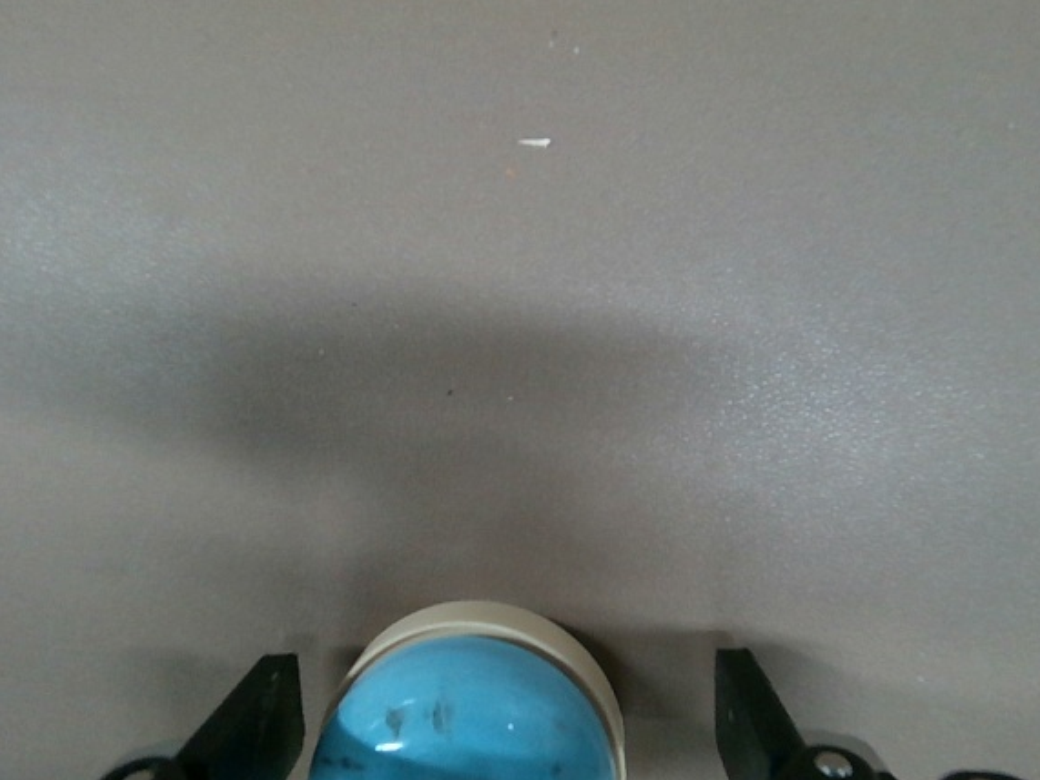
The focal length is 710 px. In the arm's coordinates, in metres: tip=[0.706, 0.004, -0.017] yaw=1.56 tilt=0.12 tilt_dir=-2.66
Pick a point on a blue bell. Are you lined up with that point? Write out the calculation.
Blue bell: pixel (467, 726)
Spot straight below the gripper: (507, 664)
Offset right in the picture ≈ -0.002 m
Offset up in the picture ≈ 0.006 m, ignoring height (the point only appears below the landing spot because of the viewpoint)
Picture right, in the arm's axes = (cos(yaw), sin(yaw)) = (cos(1.56), sin(1.56)) = (0.011, 1.000)
Picture up, in the arm's axes = (-sin(yaw), cos(yaw)) = (-1.000, 0.011)
Move = offset right × picture right + offset up × picture up = -0.002 × (0.011, 1.000) + 0.006 × (-1.000, 0.011) = (-0.006, -0.002) m
Target = tip + move = (0.706, 0.004) + (-0.006, -0.002) = (0.700, 0.002) m
Length of the move = √((-0.006)² + (-0.002)²) = 0.006 m
Lined up (within 0.02 m)? 0.006 < 0.02, so yes
